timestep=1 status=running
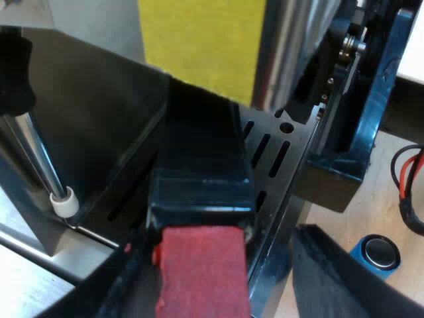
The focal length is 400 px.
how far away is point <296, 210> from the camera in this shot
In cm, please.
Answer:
Roughly 27.1 cm from the viewpoint.
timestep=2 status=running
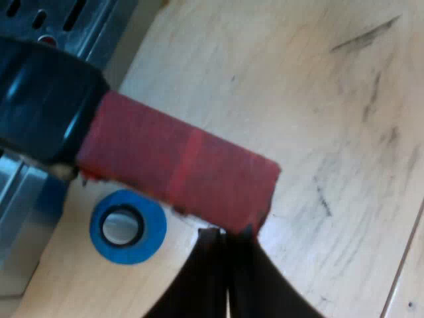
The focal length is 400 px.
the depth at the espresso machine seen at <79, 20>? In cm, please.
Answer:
I'd say 23.6 cm.
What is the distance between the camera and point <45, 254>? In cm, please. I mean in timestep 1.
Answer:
I'd estimate 24.0 cm.
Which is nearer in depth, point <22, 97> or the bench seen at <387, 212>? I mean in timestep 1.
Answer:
That would be point <22, 97>.
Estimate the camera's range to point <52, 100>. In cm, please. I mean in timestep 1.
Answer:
I'd estimate 18.7 cm.
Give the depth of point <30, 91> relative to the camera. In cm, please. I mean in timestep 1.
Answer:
Roughly 15.8 cm from the viewpoint.
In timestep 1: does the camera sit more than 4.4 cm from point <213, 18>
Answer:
Yes
